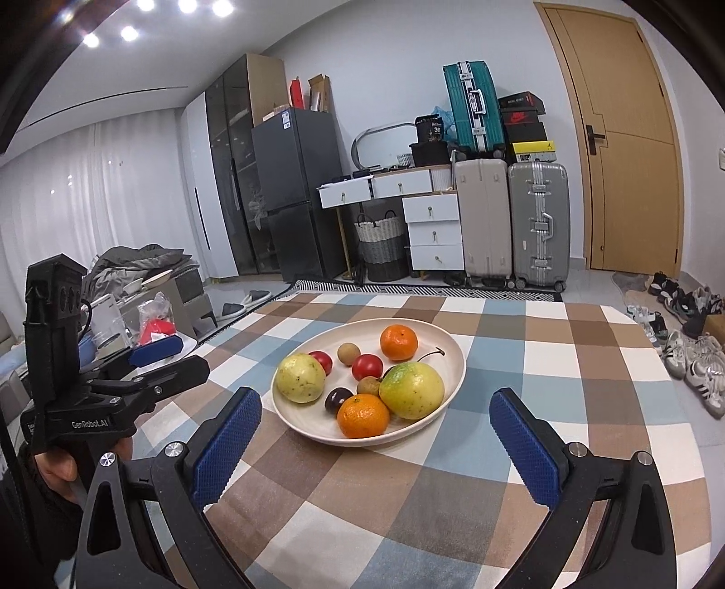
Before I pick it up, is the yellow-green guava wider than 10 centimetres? no
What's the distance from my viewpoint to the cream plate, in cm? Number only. 31.6
